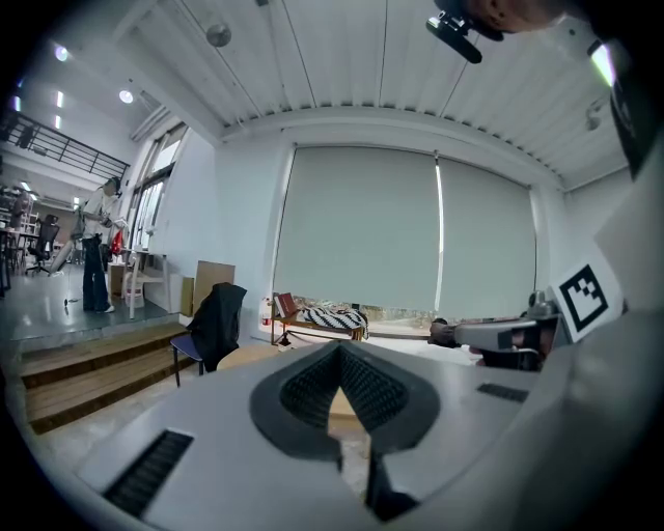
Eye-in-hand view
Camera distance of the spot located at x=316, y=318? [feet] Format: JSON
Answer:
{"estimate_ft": 3.4}
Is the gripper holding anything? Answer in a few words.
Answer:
Nothing that can be seen.
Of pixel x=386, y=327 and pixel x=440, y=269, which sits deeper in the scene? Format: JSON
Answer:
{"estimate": "pixel x=386, y=327"}
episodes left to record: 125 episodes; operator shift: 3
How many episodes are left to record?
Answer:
There are 125 episodes left to record.
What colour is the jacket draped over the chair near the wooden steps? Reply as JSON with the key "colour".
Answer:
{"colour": "black"}
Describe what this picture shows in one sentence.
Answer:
A fisheye view over a gripper shows a bright white room with large window blinds, a chair by some wooden steps, and a person standing in a raised area on the left.
